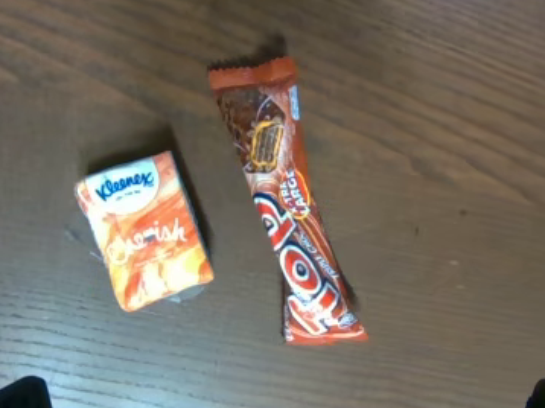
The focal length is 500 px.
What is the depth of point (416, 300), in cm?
34.1
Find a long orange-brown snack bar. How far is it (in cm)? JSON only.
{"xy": [254, 90], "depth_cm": 27.8}
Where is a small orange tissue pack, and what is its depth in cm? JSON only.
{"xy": [133, 198], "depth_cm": 25.6}
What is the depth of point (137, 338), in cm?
29.3
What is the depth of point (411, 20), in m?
0.33
